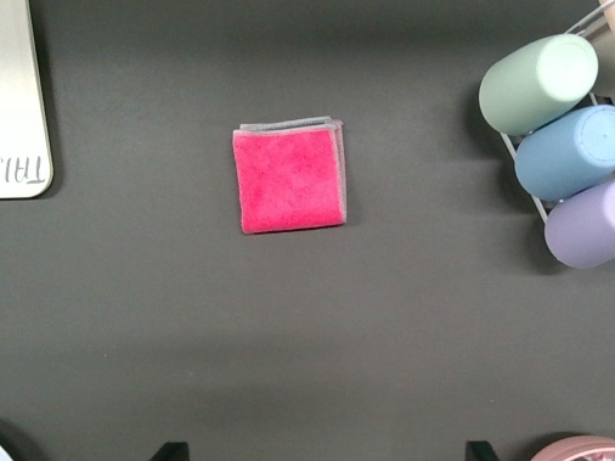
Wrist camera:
**How wide does the pink cloth measure? Use mm. Reply in plain English.**
About 120 mm across.

**What's the camera depth reading for the pink cloth? Use mm. Reply in plain English.**
The camera is 535 mm from the pink cloth.

